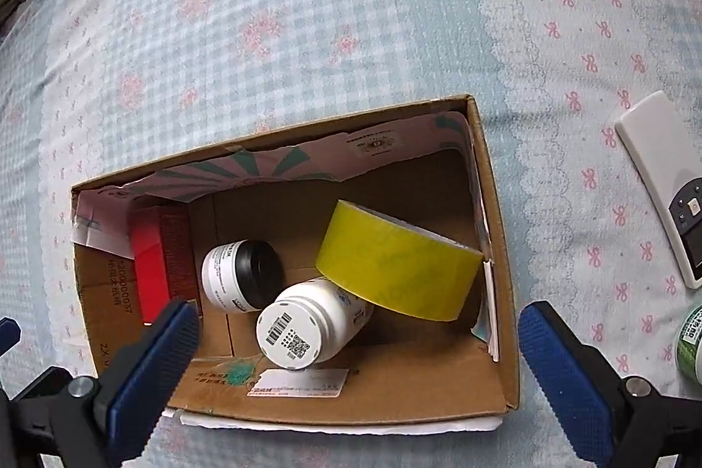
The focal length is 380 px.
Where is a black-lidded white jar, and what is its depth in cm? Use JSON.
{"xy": [239, 273], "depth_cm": 25.3}
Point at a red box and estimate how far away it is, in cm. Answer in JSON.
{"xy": [152, 276], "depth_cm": 28.8}
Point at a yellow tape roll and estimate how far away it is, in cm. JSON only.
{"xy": [399, 270], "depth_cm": 18.7}
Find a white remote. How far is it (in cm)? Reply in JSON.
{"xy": [671, 189], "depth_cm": 21.6}
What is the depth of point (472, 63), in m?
0.271
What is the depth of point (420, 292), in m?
0.188
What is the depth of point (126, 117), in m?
0.379
